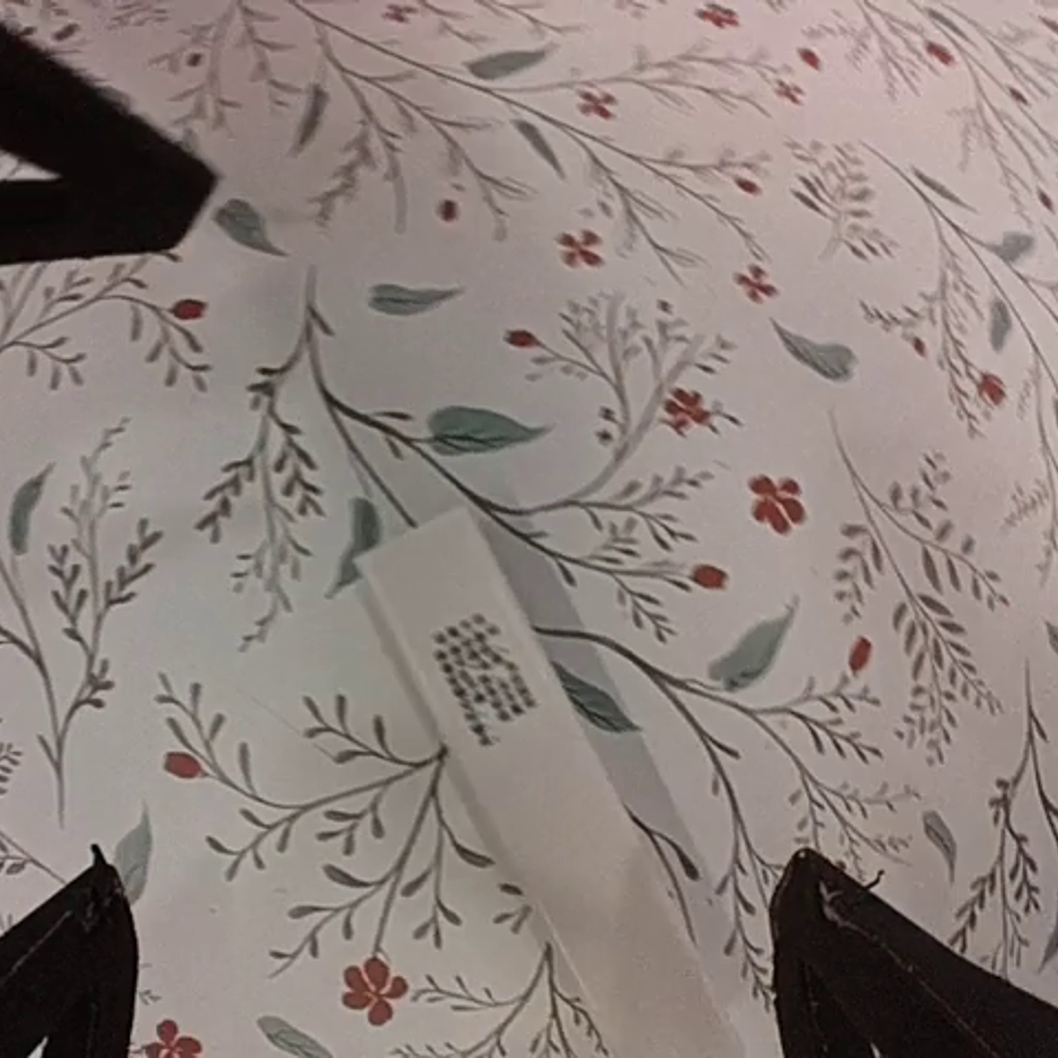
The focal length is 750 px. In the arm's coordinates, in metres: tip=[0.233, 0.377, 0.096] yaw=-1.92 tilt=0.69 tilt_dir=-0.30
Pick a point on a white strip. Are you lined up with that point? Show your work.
White strip: pixel (543, 803)
Going straight down, the gripper lands at: (465, 821)
Offset right in the image ≈ 0.018 m
Offset up in the image ≈ 0.007 m
Image right, in the arm's axes = (cos(yaw), sin(yaw)) = (cos(-1.92), sin(-1.92)) = (-0.342, -0.940)
Image up, in the arm's axes = (-sin(yaw), cos(yaw)) = (0.940, -0.342)
Move = offset right · image right + offset up · image up = 0.018 · (-0.342, -0.940) + 0.007 · (0.940, -0.342) = (0.000, -0.019) m
New position = tip + move = (0.233, 0.377) + (0.000, -0.019) = (0.233, 0.358) m
Length of the move = √(0.000² + (-0.019)²) = 0.019 m
Lined up (within 0.02 m)? 0.019 < 0.02, so yes
